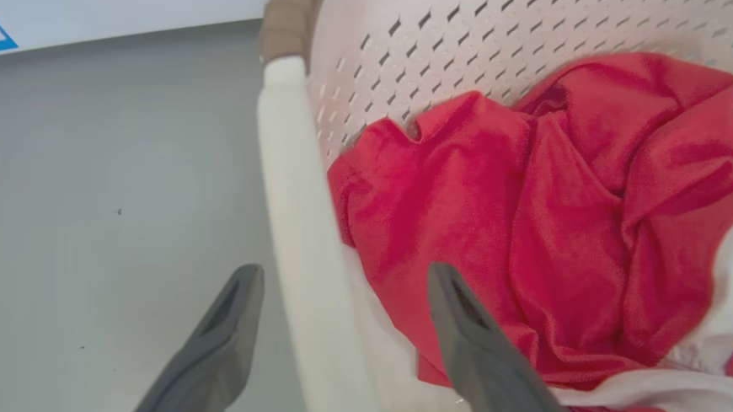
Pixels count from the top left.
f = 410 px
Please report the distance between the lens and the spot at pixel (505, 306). Depth: 180 millimetres.
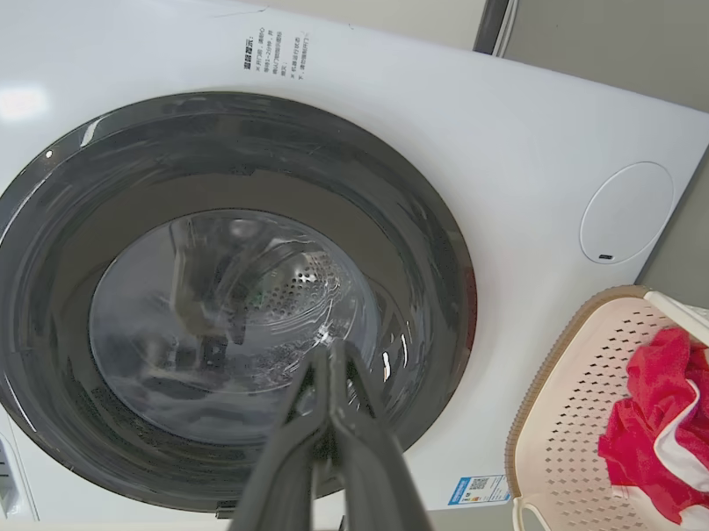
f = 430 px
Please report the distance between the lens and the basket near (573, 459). Depth: 555 millimetres.
